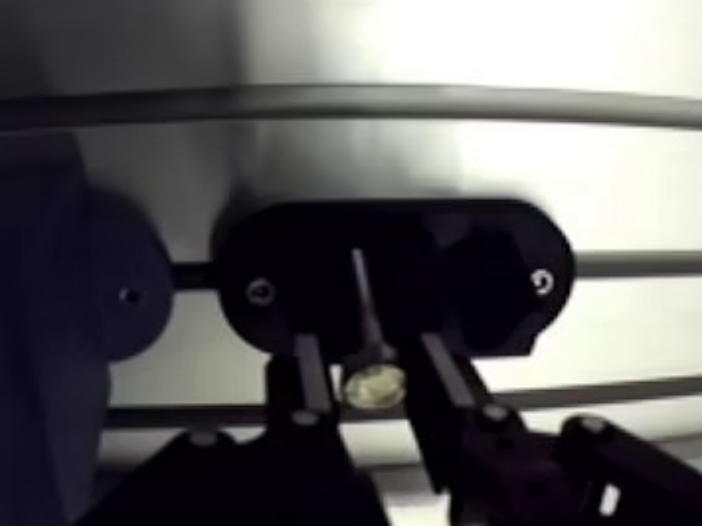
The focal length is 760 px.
the spot at pixel 647,184 or the bolt seen at 372,386 nearer to camera
=> bolt seen at 372,386
Depth to the black holder seen at 489,287, please. Report lengths in centimeters.
=> 19.6
I'm checking: the spot at pixel 163,6 further than 12 cm from the camera?
=> Yes
Report the depth value at the spot at pixel 335,176. Report lengths in centimeters.
=> 20.6
